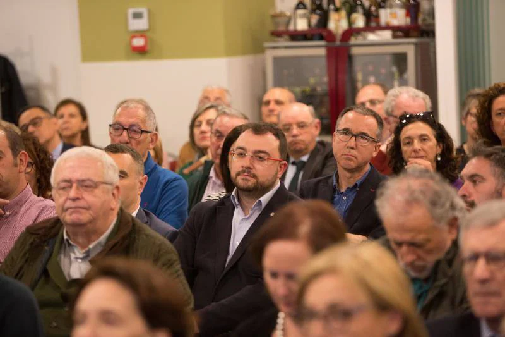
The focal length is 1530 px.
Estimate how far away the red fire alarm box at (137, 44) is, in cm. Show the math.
Endpoints: (139, 33), (139, 53)
Real size ≈ 15.2 cm
Size in pixels = 53 - 33 = 20 px
Distance from the camera = focal length * real size / size in pixels = 1530 * 15.2 / 20 = 1162.8 cm
